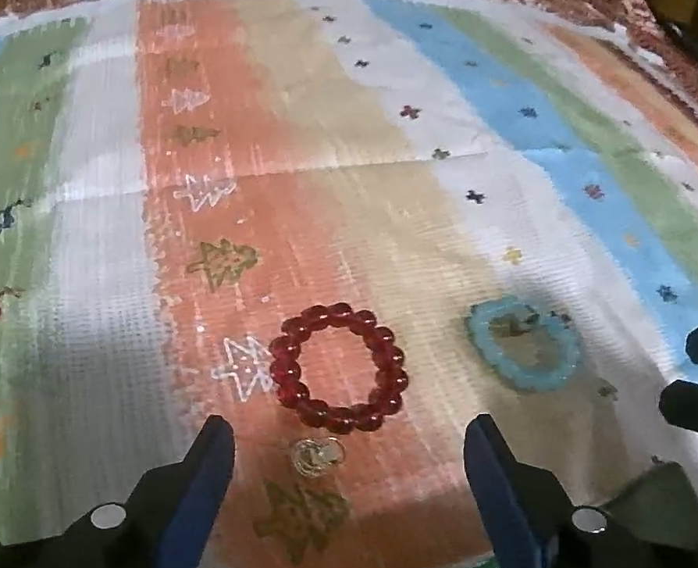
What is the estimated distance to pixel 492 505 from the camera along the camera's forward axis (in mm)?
90

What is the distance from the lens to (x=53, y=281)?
0.243 meters

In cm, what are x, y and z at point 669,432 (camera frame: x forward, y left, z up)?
(23.6, -19.7, -8.8)

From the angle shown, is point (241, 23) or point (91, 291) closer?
point (91, 291)

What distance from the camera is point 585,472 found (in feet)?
0.730

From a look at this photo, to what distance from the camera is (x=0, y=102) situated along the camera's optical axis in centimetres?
35.1

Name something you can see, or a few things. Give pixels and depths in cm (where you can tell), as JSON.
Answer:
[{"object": "red bead bracelet", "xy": [337, 366]}, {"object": "striped bedspread", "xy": [90, 229], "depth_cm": 27.3}]

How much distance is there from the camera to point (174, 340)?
23.6 cm

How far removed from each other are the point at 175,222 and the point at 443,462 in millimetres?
212

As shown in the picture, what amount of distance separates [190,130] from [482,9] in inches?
23.85

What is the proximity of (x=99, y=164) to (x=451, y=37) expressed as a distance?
18.93 inches

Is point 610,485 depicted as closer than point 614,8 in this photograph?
Yes

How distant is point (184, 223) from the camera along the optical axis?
11.42 inches

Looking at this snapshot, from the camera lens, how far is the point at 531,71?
0.555 metres

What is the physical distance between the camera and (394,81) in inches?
17.96

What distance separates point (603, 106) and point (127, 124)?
1.845 ft

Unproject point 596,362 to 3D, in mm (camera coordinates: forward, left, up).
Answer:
(269, -155, -48)

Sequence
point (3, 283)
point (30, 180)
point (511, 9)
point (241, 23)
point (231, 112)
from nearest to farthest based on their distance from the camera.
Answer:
point (3, 283) → point (30, 180) → point (231, 112) → point (241, 23) → point (511, 9)
